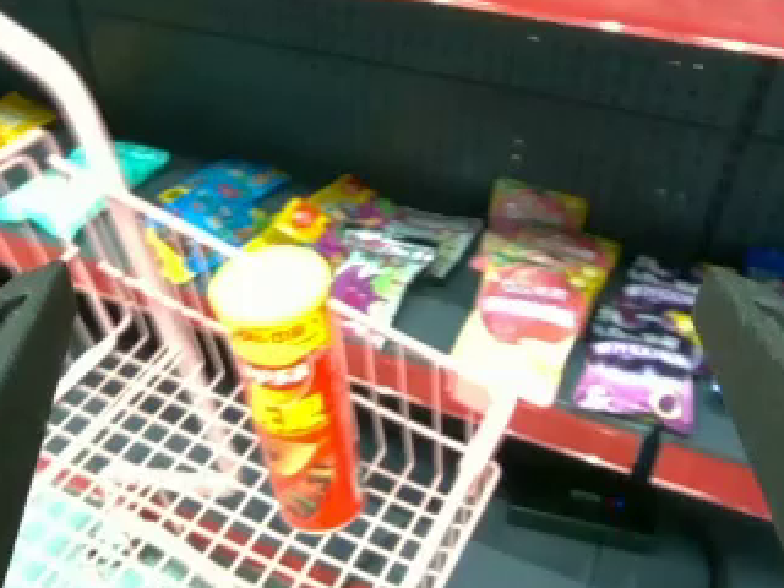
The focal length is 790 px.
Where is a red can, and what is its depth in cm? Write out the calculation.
Location: (292, 405)
Endpoints: (245, 393), (346, 378)
Apparent size = √((346 - 245)² + (393 - 378)²) = 102 px
Real size ≈ 6.2 cm
Depth = focal length · real size / apparent size = 790 · 6.2 / 102 = 48.0 cm
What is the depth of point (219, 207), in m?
0.923
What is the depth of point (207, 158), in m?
1.082
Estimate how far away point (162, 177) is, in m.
1.018
